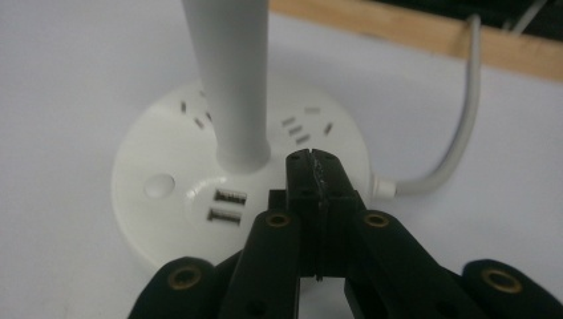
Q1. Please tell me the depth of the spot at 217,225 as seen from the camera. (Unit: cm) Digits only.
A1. 11.1

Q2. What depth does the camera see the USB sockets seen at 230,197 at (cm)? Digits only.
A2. 11.8

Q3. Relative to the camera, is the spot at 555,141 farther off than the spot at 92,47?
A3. No.

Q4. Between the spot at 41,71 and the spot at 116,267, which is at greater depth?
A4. spot at 41,71

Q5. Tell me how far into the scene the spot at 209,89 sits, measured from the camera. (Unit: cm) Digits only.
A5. 9.3

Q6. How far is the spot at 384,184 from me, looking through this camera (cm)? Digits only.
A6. 13.3

